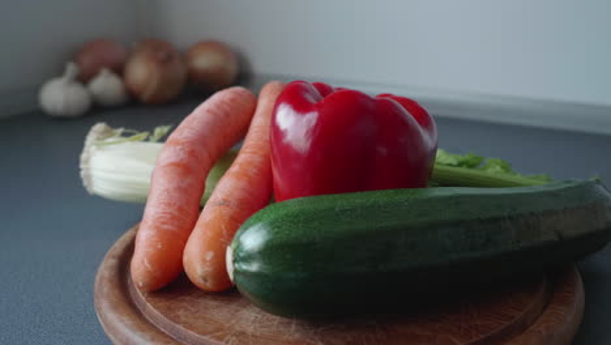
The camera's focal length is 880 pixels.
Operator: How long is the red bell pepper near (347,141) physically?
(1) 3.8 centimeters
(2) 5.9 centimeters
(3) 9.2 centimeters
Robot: 3
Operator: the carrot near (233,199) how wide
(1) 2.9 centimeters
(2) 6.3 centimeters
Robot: 1
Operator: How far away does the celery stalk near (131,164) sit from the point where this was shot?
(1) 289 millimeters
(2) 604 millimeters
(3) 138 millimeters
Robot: 2
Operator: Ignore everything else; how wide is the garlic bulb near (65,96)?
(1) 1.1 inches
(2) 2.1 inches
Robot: 2
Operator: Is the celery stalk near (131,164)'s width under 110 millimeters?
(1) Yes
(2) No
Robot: 1
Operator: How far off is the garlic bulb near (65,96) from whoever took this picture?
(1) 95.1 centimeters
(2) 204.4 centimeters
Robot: 1
